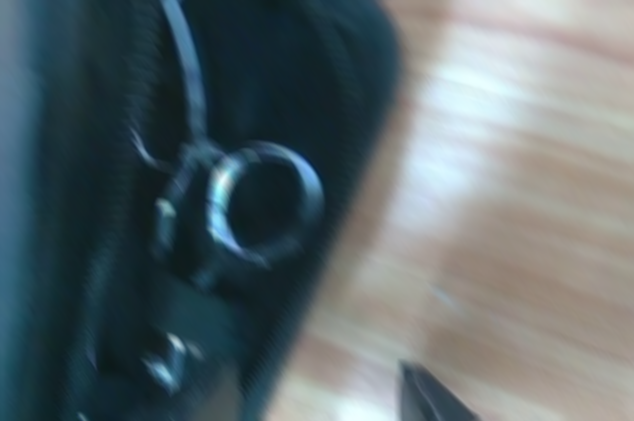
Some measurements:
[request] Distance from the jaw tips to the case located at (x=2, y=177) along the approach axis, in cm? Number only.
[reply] 4
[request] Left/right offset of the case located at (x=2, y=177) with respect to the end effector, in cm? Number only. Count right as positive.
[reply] -8
